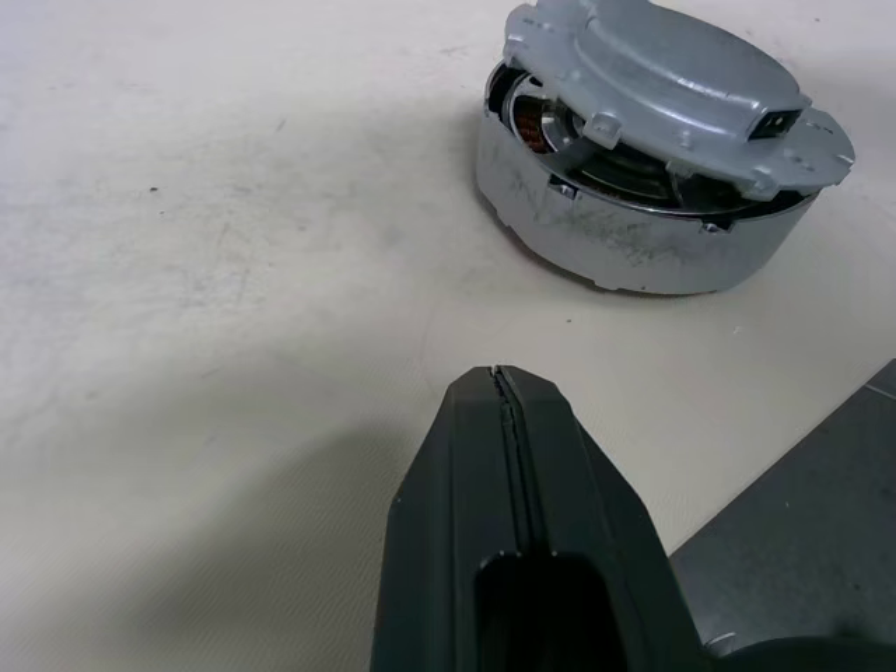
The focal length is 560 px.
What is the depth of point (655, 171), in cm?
13.7
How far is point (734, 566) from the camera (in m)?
0.113
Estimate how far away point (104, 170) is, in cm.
15.8
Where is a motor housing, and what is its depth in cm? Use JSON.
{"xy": [632, 240], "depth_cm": 13.6}
